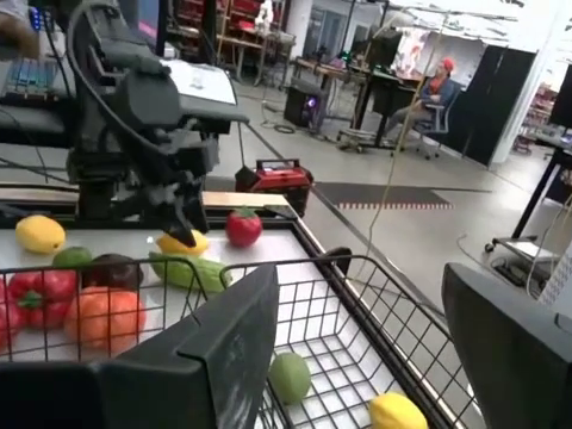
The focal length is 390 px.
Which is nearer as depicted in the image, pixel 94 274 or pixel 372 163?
pixel 94 274

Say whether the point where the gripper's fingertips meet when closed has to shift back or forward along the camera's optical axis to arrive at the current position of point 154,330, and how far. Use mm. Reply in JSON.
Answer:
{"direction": "forward", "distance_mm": 389}

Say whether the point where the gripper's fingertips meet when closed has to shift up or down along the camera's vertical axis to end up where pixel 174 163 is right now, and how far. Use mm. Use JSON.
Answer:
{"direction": "up", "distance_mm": 84}

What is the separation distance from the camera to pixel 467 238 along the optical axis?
11.103ft

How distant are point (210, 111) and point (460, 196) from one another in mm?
4091

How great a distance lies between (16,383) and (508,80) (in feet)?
20.46

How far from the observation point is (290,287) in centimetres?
67.5

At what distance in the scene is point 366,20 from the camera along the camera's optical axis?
5.73 meters

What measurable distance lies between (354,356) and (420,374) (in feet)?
0.31

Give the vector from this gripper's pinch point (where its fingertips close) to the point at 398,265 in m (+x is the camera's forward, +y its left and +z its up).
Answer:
(2.612, -0.792, -0.346)

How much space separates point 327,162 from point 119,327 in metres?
4.30

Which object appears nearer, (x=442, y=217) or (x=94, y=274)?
(x=94, y=274)

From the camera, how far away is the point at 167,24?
3.422ft

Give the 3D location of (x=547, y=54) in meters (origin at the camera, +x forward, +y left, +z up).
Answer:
(4.826, -3.506, 2.157)

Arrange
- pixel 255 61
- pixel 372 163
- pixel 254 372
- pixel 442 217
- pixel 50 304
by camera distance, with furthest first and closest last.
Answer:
1. pixel 255 61
2. pixel 372 163
3. pixel 442 217
4. pixel 50 304
5. pixel 254 372

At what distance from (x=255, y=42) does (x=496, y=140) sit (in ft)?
12.67

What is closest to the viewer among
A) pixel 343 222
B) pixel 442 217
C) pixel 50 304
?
pixel 50 304

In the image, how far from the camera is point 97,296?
1.539ft

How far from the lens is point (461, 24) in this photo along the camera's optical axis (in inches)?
217.65

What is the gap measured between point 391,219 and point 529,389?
350.1cm

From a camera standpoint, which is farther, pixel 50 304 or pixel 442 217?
pixel 442 217

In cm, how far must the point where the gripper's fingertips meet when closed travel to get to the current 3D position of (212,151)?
45.4

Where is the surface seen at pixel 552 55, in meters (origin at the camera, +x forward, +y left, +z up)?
(4.873, -3.611, 2.165)

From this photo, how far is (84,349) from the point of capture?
48.0cm

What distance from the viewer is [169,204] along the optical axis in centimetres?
49.0

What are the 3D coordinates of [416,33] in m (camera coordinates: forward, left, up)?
(5.174, -1.803, 2.493)

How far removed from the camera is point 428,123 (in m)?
5.34
